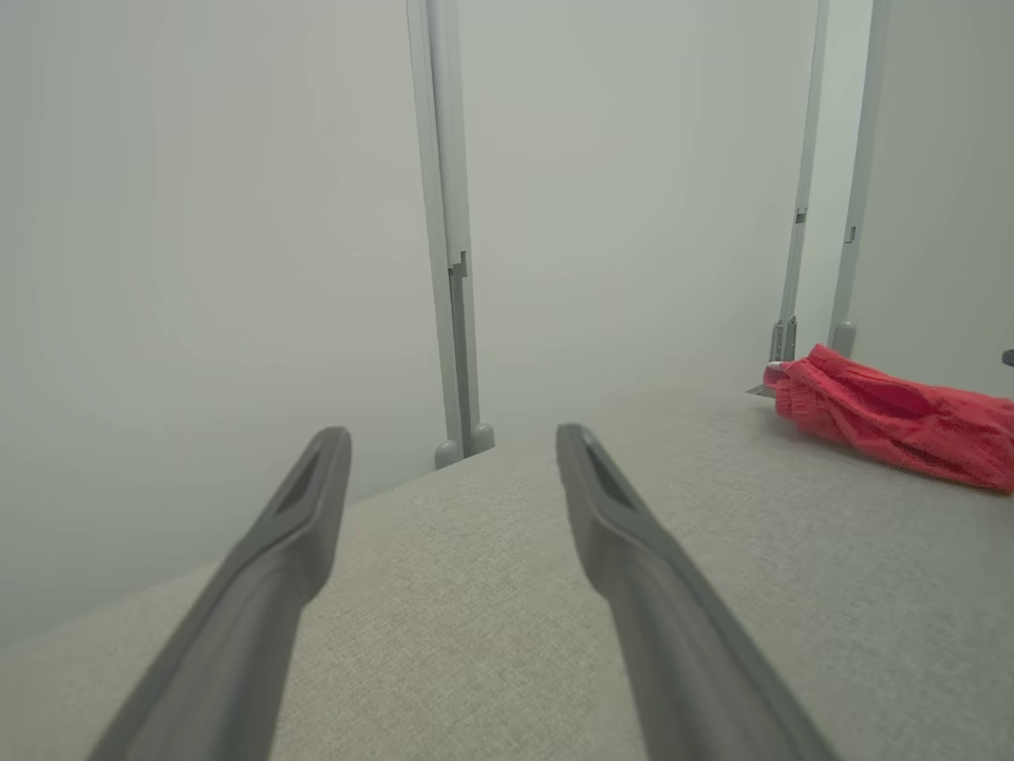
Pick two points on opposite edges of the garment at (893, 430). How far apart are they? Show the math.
True size ≈ 5.7 cm
Opposite edges: (884, 463), (908, 381)
Apparent size = √((908 − 884)² + (463 − 381)²) = 85 px
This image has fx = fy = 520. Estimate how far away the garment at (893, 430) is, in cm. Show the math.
Distance = focal length × true size / apparent size = 520 × 5.7 / 85 = 34.9 cm
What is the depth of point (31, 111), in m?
0.408
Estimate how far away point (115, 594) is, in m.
0.527
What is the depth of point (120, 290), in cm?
47.4
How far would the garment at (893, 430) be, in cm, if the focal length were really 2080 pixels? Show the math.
Distance = focal length × true size / apparent size = 2080 × 5.7 / 85 = 139.5 cm
